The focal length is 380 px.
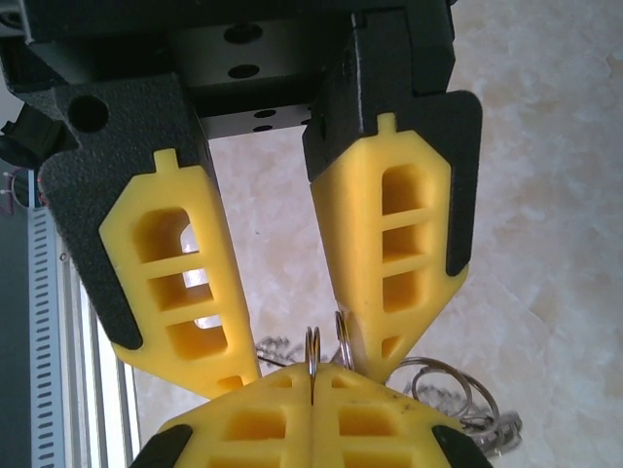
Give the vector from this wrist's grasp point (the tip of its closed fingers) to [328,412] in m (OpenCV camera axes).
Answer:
(0.002, -0.004, -0.026)

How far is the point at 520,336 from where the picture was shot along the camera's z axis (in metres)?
0.390

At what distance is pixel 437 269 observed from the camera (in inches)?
3.43

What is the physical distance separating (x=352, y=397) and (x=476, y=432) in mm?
370

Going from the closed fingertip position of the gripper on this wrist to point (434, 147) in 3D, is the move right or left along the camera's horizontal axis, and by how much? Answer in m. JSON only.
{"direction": "right", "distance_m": 0.024}

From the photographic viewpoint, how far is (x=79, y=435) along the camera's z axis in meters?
0.426

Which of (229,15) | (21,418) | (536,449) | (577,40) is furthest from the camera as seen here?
(577,40)

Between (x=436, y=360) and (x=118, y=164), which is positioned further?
(x=436, y=360)

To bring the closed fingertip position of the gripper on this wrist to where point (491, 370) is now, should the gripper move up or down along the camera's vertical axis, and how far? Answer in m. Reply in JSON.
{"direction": "down", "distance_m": 0.099}

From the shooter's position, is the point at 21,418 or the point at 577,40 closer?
the point at 21,418

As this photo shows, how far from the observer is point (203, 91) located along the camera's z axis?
9.2cm

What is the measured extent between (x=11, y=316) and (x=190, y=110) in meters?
0.555

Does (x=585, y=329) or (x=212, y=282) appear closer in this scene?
(x=212, y=282)

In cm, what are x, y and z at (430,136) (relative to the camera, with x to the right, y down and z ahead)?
(2.4, -2.0, 7.6)

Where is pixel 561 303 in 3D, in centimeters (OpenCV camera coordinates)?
(25.8, 6.8, 39.3)

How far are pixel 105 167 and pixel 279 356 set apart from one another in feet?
1.249

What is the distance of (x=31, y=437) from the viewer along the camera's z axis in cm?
43.3

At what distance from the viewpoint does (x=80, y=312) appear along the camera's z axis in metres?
0.467

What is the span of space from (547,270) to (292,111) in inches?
15.49

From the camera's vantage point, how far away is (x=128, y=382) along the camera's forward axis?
43.4 cm

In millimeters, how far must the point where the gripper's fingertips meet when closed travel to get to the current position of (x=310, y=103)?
76

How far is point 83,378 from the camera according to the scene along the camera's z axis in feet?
1.455

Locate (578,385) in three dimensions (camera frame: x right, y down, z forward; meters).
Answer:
(0.261, 0.144, 0.370)

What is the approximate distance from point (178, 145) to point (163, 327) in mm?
36

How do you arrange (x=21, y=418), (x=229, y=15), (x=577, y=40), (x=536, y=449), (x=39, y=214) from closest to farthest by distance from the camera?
1. (x=229, y=15)
2. (x=536, y=449)
3. (x=21, y=418)
4. (x=577, y=40)
5. (x=39, y=214)

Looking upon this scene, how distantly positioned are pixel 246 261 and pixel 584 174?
0.397m

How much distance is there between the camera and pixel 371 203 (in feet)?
0.256
